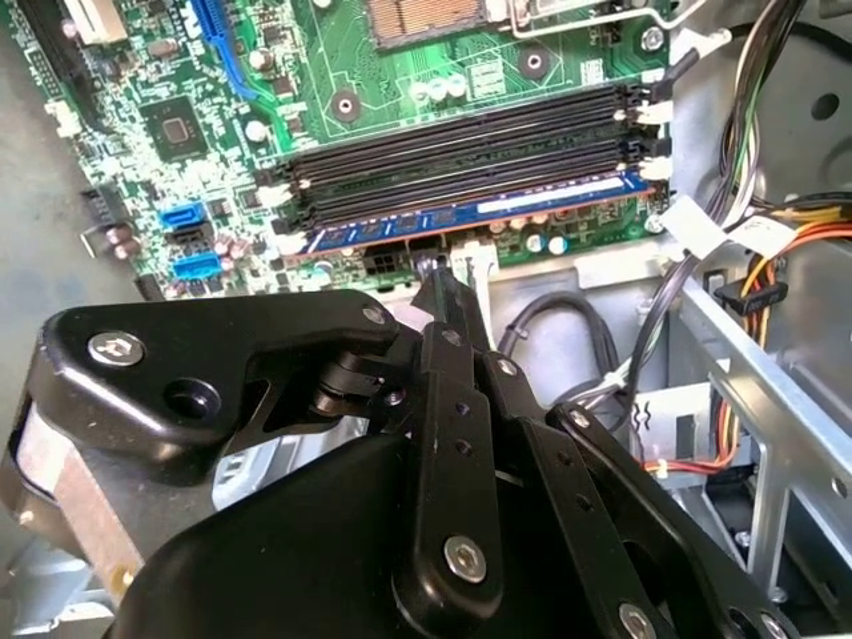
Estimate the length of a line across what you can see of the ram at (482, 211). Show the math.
Actual span ≈ 13.2 cm
Opposite edges: (306, 244), (645, 181)
Apparent span = √((645 − 306)² + (244 − 181)²) = 345 px
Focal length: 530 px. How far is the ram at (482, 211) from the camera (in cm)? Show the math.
Depth = focal length × actual span / apparent span = 530 × 13.2 / 345 = 20.3 cm
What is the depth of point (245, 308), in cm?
9.1
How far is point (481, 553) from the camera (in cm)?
6.5
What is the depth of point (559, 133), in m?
0.207
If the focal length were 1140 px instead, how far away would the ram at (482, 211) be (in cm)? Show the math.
Depth = focal length × actual span / apparent span = 1140 × 13.2 / 345 = 43.6 cm
